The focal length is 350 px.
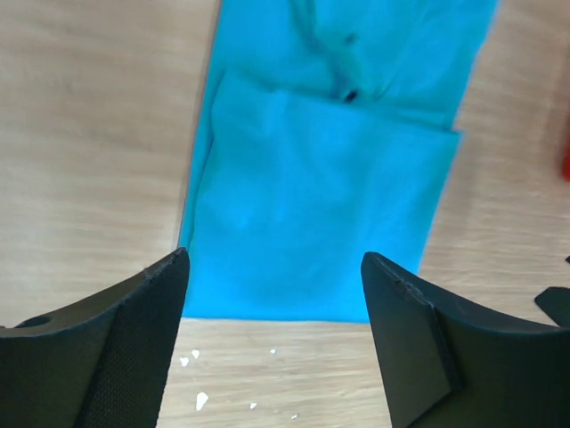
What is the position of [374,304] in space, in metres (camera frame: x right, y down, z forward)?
(0.033, 0.033, 0.131)

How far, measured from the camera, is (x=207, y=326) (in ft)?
0.911

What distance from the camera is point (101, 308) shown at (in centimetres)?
8.5

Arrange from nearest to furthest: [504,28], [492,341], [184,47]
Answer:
[492,341] → [184,47] → [504,28]

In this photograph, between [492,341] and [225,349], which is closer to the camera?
[492,341]

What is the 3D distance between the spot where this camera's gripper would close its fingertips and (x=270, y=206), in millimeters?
105

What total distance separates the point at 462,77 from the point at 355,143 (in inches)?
4.79

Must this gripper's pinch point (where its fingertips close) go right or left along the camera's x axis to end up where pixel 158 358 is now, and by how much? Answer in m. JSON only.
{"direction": "left", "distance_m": 0.037}

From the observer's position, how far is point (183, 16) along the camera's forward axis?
227mm

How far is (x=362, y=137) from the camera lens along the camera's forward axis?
0.874ft

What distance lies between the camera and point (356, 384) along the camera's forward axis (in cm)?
34.2

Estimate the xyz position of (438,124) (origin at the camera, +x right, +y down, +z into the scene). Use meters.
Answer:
(0.128, -0.076, 0.291)

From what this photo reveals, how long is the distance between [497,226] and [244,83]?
0.293 meters

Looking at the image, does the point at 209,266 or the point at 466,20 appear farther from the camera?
the point at 466,20

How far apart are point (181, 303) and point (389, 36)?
243 millimetres

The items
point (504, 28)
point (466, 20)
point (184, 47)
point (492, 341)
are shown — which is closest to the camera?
point (492, 341)

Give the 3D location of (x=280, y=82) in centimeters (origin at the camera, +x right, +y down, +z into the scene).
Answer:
(-0.4, -9.6, 25.0)

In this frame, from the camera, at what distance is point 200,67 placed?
0.777ft

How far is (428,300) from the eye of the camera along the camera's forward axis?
92mm

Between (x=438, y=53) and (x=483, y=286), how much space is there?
242 millimetres

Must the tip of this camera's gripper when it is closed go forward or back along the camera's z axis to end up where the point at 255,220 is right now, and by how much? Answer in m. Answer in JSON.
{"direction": "forward", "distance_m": 0.099}

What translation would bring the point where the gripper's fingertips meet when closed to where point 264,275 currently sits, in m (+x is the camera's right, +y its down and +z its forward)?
(-0.012, 0.024, 0.102)

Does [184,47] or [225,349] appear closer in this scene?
[184,47]

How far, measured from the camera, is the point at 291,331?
304 millimetres

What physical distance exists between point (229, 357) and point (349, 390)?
0.434 feet

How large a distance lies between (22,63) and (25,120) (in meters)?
0.033

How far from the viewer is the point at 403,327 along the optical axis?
0.102 meters
